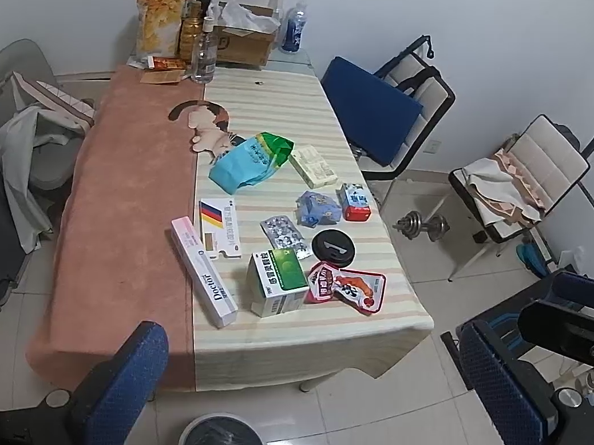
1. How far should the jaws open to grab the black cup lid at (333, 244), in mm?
Approximately 85 millimetres
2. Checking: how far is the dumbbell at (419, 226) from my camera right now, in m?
Approximately 1.694 metres
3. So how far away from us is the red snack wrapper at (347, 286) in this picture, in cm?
Approximately 62.0 centimetres
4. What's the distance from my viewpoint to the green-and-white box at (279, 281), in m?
Approximately 0.514 metres
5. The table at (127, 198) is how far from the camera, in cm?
Approximately 60.5 centimetres
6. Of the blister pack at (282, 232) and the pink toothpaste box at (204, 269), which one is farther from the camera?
The blister pack
